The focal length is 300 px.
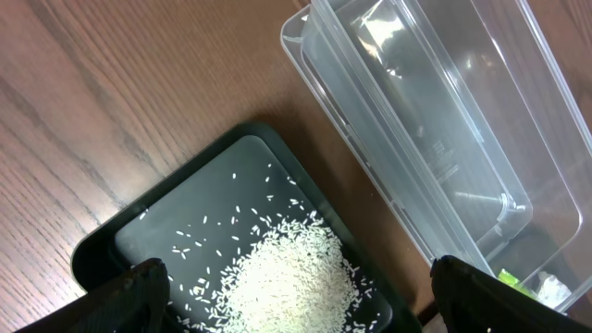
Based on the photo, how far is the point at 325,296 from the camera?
0.989ft

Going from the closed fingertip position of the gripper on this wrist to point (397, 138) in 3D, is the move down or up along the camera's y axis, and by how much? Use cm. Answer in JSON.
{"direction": "up", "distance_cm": 5.4}

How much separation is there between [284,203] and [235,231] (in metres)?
0.052

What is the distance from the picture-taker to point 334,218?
0.298m

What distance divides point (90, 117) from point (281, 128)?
0.164m

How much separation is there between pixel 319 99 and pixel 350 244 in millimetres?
148

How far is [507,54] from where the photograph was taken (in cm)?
33.5

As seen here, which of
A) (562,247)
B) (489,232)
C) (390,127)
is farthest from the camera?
(562,247)

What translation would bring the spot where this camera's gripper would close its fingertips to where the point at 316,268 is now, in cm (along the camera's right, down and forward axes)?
(1.9, 6.7, 20.3)

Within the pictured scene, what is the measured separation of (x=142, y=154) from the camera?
261 millimetres

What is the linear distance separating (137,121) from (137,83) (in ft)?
0.107

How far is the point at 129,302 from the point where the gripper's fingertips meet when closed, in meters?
0.046

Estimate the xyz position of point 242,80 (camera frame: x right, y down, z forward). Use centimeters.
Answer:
(-5.1, -8.0, 27.5)

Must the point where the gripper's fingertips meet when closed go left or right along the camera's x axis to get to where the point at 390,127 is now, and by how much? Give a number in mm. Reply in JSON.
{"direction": "right", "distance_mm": 64}

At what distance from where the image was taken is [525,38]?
340mm

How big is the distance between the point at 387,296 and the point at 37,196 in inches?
13.28

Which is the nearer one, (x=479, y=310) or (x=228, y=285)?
(x=479, y=310)

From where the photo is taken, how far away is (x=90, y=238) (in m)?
0.235

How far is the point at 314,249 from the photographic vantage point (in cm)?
29.6

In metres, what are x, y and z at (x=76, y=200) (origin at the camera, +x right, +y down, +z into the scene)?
(-0.189, 0.028, 0.253)

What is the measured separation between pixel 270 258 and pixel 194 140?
131 millimetres

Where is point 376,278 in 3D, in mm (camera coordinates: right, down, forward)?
(82, 116, 312)

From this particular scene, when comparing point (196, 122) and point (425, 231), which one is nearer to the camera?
point (196, 122)

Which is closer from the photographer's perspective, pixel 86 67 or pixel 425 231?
pixel 86 67

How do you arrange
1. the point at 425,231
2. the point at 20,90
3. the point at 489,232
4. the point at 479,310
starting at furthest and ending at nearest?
the point at 489,232
the point at 425,231
the point at 20,90
the point at 479,310

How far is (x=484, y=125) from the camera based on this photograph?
33.0cm

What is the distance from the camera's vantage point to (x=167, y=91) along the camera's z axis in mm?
263
